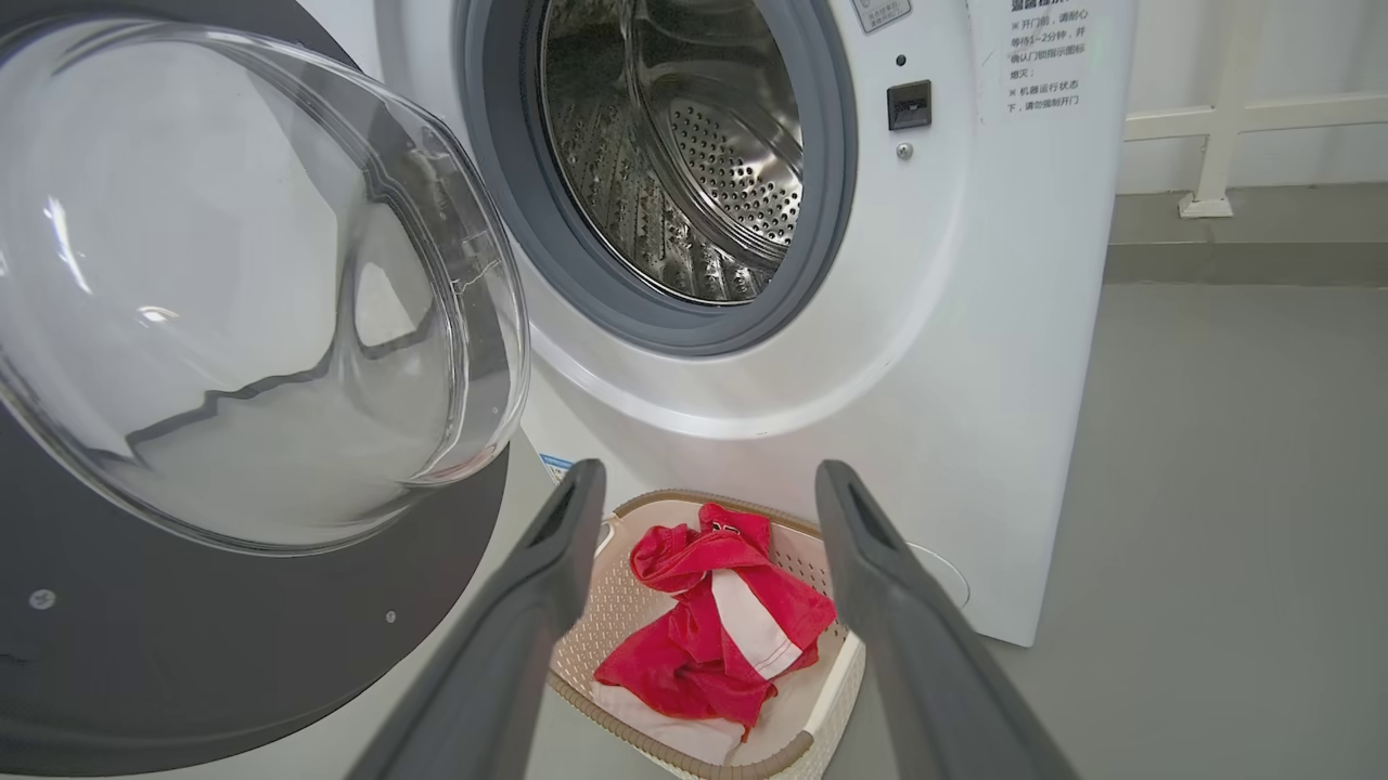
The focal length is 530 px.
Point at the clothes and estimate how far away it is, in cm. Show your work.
Position in the image: (705, 629)
Opposite edges: (690, 720), (755, 513)
Span in pixels = √((755 - 690)² + (720 - 513)²) = 217 px
True span ≈ 18.4 cm
Distance = focal length · true span / span in pixels = 530 · 18.4 / 217 = 44.9 cm
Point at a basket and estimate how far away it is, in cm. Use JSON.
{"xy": [607, 616], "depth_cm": 55.3}
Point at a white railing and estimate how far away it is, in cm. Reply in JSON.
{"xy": [1224, 119], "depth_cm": 76.7}
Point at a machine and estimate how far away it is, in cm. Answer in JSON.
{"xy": [975, 378], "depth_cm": 33.3}
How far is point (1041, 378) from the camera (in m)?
0.311
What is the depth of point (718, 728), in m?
0.448
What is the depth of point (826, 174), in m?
0.318
